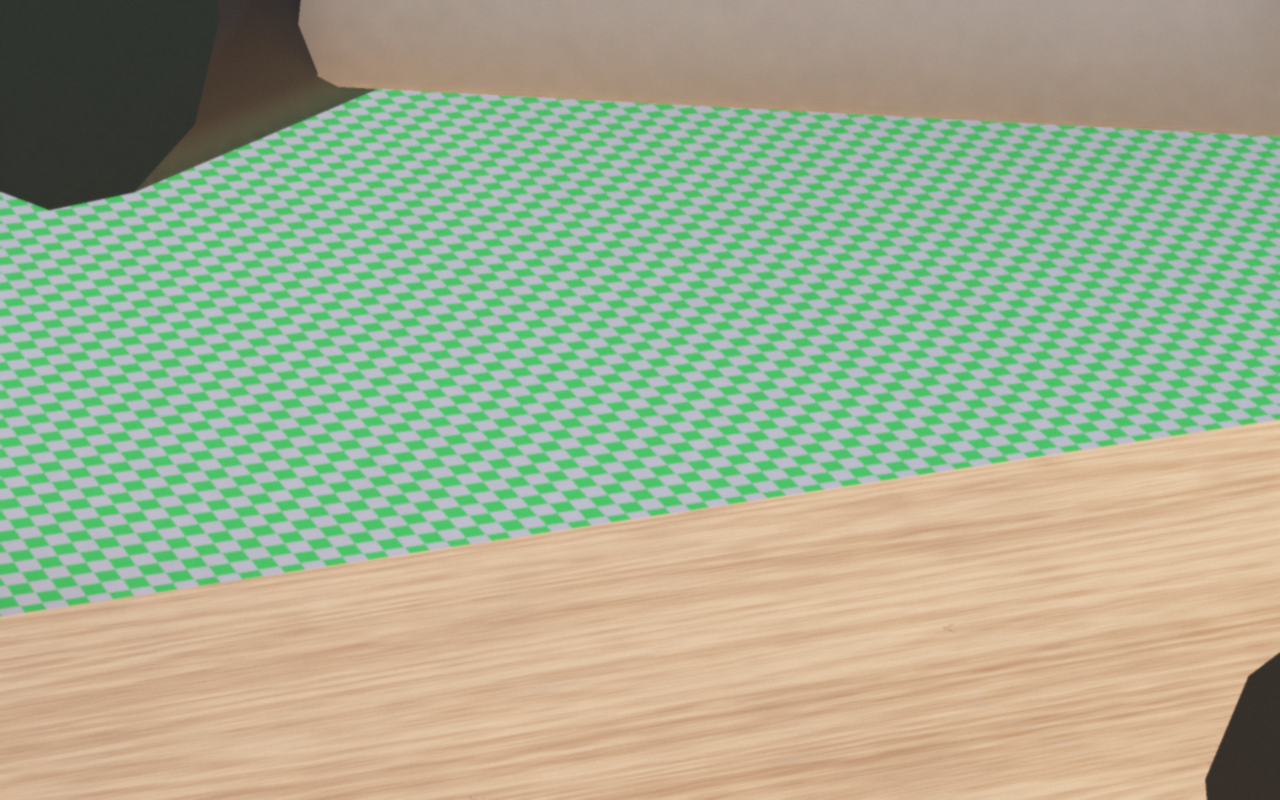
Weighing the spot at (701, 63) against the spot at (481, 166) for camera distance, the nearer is the spot at (701, 63).
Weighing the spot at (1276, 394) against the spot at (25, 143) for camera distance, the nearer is the spot at (25, 143).
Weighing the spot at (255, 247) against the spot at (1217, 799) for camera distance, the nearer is the spot at (1217, 799).
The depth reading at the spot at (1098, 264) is 3.14 m.
